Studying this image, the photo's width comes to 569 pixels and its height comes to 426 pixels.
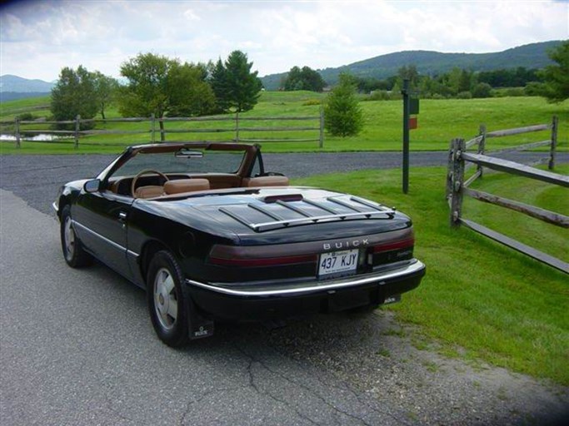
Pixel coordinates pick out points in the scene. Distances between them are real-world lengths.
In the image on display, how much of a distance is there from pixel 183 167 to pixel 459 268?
3.05 m

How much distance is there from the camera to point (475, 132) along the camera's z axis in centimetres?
4088

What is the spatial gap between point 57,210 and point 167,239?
10.6 feet

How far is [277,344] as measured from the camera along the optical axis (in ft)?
13.3

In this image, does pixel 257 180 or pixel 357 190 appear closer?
pixel 257 180

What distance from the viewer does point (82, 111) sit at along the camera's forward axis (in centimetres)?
6438

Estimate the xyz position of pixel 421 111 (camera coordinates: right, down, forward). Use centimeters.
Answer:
(1375, -1019, 5697)

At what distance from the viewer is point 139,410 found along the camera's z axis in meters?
3.08

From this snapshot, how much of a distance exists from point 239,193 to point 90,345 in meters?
1.58

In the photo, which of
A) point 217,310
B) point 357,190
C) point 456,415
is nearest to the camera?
point 456,415

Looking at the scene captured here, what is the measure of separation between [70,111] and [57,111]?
1357 mm

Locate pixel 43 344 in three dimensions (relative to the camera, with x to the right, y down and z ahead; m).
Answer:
(-1.73, 0.94, 4.07)

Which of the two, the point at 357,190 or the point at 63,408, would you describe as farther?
the point at 357,190

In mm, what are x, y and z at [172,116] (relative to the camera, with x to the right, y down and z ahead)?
(-9859, -8508, 49625)

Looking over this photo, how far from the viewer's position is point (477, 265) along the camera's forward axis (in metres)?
6.13

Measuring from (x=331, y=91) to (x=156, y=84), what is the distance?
646 inches

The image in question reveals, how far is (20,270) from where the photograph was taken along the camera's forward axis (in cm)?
611

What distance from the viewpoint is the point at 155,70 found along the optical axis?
42.8 m

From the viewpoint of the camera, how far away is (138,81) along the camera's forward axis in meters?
42.3

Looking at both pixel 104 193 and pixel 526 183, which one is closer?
pixel 104 193

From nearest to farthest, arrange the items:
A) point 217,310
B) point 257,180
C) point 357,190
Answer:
1. point 217,310
2. point 257,180
3. point 357,190

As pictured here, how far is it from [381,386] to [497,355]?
0.96m

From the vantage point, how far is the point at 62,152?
80.9ft
